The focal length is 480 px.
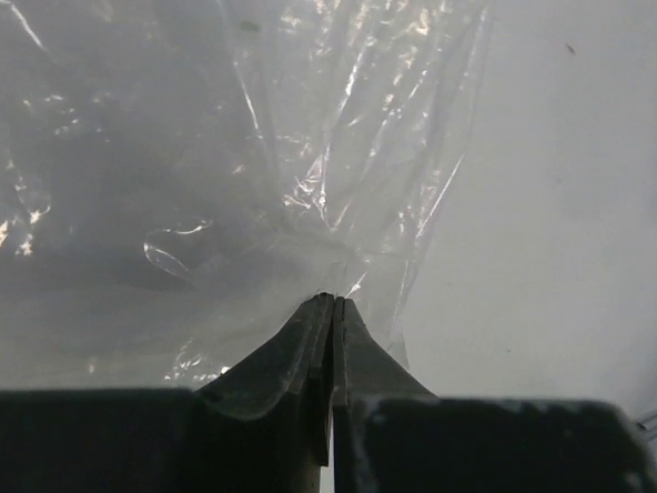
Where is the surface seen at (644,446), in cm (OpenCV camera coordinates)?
(2.2, 1.4, 3.2)

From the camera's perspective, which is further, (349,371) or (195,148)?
(195,148)

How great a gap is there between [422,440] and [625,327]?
0.404 meters

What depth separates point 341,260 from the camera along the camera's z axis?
6.90 inches

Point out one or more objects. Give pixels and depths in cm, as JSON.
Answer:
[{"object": "zip-top bag", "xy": [150, 147], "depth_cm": 12.3}]

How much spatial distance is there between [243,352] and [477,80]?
0.127 m

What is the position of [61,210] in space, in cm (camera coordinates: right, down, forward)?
(-6.5, -0.9, 12.0)

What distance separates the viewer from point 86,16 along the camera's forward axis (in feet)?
0.340

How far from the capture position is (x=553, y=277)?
0.264 meters

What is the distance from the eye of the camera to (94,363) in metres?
0.144

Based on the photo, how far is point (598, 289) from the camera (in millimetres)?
303

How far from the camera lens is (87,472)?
0.032 m

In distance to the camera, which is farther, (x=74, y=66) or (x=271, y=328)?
(x=271, y=328)

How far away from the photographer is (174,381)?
0.535ft

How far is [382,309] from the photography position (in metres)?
0.200

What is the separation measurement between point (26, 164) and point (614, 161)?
0.826 feet

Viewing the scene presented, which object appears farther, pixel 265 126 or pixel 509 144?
pixel 509 144

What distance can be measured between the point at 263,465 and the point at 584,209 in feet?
0.788
